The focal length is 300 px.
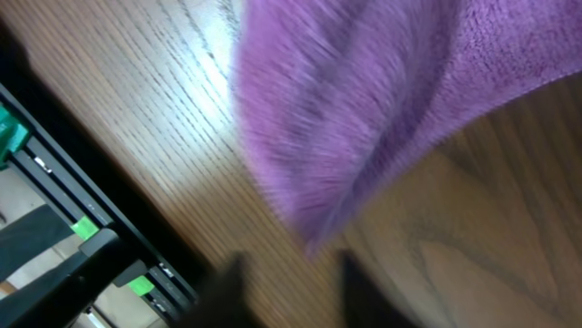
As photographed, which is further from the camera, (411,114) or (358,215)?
(358,215)

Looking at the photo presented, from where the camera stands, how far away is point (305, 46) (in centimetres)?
14.8

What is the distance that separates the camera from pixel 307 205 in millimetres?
190

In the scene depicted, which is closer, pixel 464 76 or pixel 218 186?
pixel 464 76

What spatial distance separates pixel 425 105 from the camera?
0.144m

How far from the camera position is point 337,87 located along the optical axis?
0.151 meters

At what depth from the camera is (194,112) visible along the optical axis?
0.602 feet

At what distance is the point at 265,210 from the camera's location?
200mm

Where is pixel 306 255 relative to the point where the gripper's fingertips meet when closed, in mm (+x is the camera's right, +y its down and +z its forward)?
(13, 30, 113)

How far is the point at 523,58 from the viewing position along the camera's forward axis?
129mm

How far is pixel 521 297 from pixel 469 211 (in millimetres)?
69

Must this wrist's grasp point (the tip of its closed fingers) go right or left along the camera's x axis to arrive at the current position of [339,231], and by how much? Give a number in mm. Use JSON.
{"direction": "right", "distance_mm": 34}

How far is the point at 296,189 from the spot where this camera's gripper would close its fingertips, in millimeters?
94

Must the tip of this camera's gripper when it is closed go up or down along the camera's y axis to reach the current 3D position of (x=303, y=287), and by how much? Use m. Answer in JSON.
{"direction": "down", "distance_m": 0.059}

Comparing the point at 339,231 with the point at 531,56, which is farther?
the point at 339,231

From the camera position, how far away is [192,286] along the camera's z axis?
22.7 cm

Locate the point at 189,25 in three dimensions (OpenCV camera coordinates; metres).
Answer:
(-0.054, -0.075, 0.162)

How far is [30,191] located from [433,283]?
316mm

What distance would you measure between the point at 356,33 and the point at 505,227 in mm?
134

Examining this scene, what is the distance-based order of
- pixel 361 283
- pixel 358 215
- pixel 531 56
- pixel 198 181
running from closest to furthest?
1. pixel 361 283
2. pixel 531 56
3. pixel 358 215
4. pixel 198 181

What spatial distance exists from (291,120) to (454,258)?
12.9 cm

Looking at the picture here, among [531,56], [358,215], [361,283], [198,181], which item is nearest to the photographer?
[361,283]

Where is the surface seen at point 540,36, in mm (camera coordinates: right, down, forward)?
(107, -53, 124)

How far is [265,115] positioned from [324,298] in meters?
0.143

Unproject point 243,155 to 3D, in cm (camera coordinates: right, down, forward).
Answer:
(-2.8, -0.5, 18.7)

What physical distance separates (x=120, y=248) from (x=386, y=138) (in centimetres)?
20.4

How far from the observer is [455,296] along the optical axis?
19.0cm
